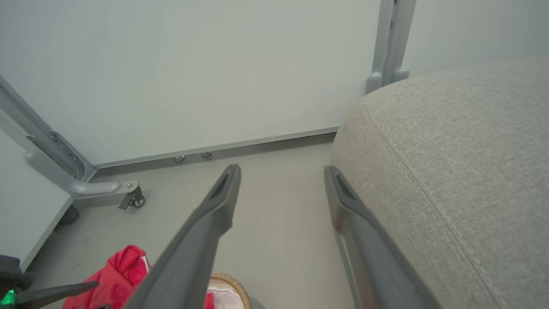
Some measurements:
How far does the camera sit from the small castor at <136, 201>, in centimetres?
62.9

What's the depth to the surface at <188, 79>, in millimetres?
530

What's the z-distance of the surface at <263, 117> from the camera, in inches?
24.3

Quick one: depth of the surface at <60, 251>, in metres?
0.577

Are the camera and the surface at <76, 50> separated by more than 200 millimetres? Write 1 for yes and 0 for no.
1

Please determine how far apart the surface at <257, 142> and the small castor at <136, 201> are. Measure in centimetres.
40.7

